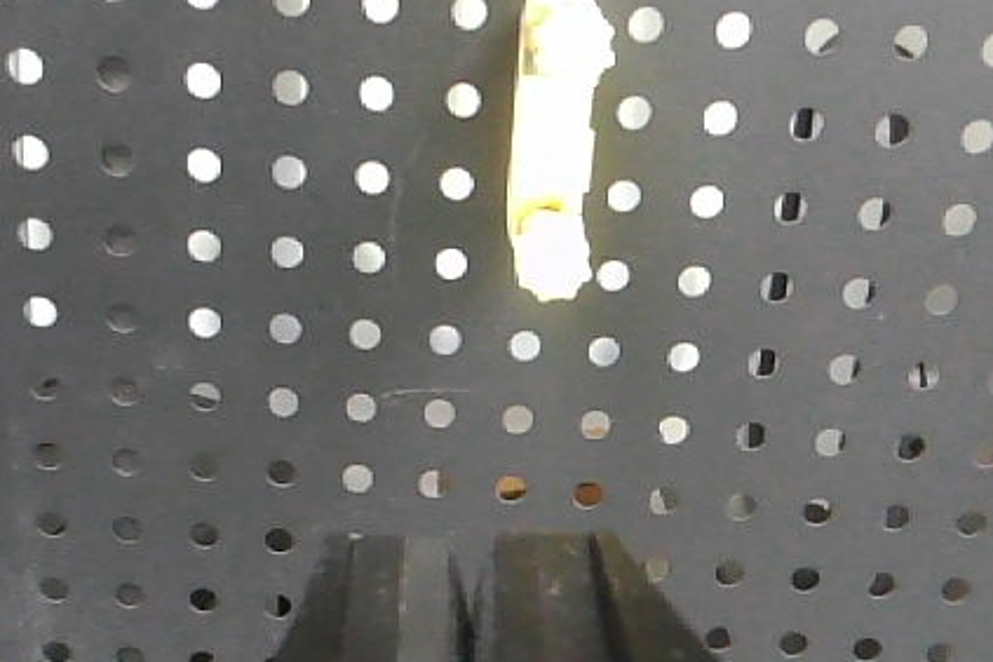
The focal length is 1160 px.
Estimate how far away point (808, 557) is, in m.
0.250
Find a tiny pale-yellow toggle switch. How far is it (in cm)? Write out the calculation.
Pixel: (566, 52)
Edges: (513, 138), (592, 145)
Span in pixels = √((592 − 513)² + (145 − 138)²) = 79 px
Physical span ≈ 1.5 cm
Distance from the camera = focal length × physical span / span in pixels = 1160 × 1.5 / 79 = 22.0 cm
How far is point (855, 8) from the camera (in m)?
0.214
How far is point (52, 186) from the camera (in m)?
0.224
